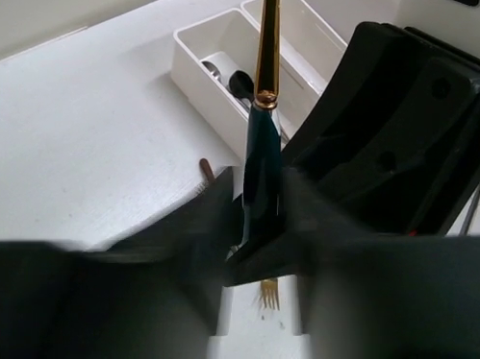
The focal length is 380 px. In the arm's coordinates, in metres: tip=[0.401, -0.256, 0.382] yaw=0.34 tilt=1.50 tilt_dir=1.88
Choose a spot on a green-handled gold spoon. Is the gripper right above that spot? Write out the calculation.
Green-handled gold spoon: pixel (265, 215)
Spot straight below the gripper: (258, 174)
Gap right in the picture ≈ 0.005 m
Gap up in the picture ≈ -0.015 m
Picture right, in the arm's axes = (cos(yaw), sin(yaw)) = (cos(0.34), sin(0.34)) = (0.943, 0.333)
Picture up, in the arm's axes = (-sin(yaw), cos(yaw)) = (-0.333, 0.943)
Move = gap right × picture right + gap up × picture up = 0.005 × (0.943, 0.333) + (-0.015) × (-0.333, 0.943) = (0.010, -0.012) m
New position = tip + move = (0.401, -0.256) + (0.010, -0.012) = (0.411, -0.268) m
Length of the move = √(0.010² + (-0.012)²) = 0.016 m
Lined up (within 0.02 m)? 0.016 < 0.02, so yes
